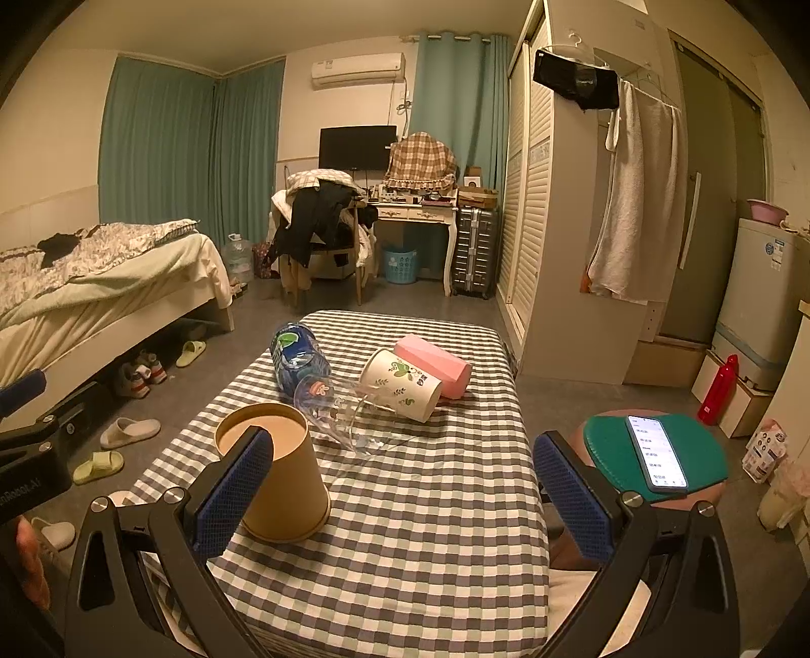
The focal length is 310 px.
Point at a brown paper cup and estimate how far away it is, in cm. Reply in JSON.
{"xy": [291, 505], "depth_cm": 18.8}
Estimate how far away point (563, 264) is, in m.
1.15
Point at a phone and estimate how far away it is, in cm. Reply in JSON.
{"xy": [653, 451], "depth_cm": 32.2}
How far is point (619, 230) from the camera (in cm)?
99.7
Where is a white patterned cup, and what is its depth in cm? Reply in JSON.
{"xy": [414, 392], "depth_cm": 32.5}
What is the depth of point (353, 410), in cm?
35.3
